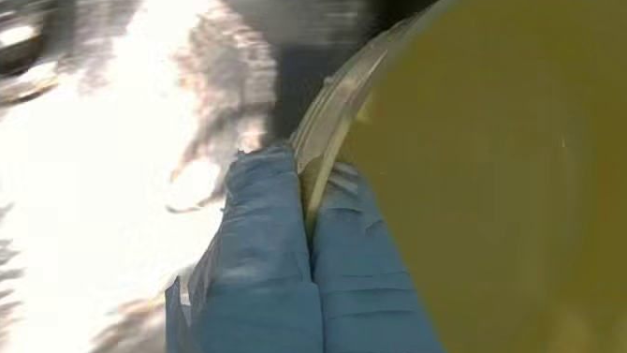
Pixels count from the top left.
When the point at <65, 180> and the point at <581, 183> are compared by camera distance, the farther is the point at <65, 180>.
Between the point at <226, 152> and the point at <494, 150>, the object deeper in the scene is the point at <226, 152>.
The depth of the point at <295, 77> minus the depth of the point at <529, 282> comes out to twenty-one centimetres.
By my estimate, the point at <77, 242> is forty-one centimetres from the camera.
Measured in 3D, the distance from the point at <529, 282> to the point at <295, 77> is twenty-five centimetres.
distance from the point at <494, 150> to the point at <581, 183> is roughly three centimetres
